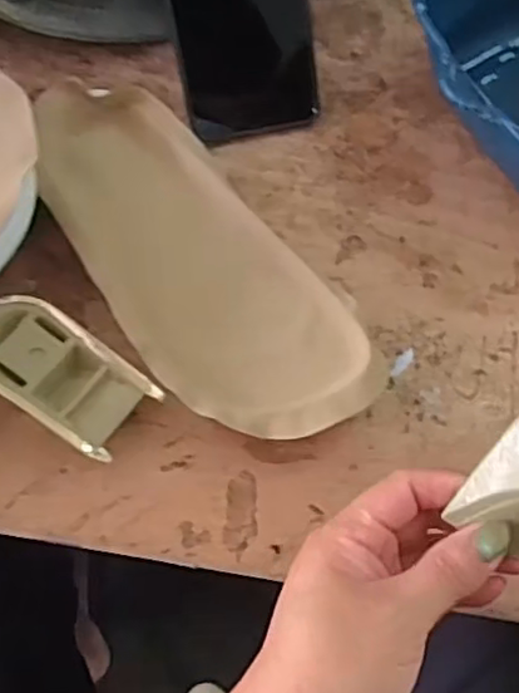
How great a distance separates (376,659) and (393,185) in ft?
0.925

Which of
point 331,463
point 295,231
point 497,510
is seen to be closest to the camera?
point 497,510

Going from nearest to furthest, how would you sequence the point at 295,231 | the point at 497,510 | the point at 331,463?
the point at 497,510
the point at 331,463
the point at 295,231

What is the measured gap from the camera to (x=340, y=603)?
0.910ft

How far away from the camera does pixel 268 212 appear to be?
0.449 m

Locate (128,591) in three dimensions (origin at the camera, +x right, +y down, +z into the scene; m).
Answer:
(-0.179, 0.338, 1.062)

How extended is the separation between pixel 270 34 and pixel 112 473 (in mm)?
257

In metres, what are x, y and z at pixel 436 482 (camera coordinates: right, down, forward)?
(0.073, 0.056, 0.307)

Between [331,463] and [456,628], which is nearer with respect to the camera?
[331,463]

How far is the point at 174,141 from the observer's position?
0.430 meters

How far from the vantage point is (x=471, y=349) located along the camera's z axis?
40.6 cm

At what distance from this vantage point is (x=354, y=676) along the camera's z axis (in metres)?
0.262

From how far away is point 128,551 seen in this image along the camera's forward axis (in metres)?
0.371

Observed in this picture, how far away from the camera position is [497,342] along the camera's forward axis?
16.07 inches

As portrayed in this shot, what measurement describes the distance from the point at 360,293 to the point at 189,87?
15.4cm

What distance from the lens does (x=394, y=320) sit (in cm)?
41.6

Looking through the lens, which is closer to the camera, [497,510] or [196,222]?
[497,510]

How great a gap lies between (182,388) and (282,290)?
0.075m

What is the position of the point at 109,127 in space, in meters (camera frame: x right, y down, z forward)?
(-0.083, -0.122, 0.440)

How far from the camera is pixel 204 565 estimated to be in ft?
1.215

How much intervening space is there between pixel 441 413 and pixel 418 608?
0.449 ft

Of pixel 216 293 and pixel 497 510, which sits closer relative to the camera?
pixel 497 510

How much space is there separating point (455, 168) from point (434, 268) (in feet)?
0.229
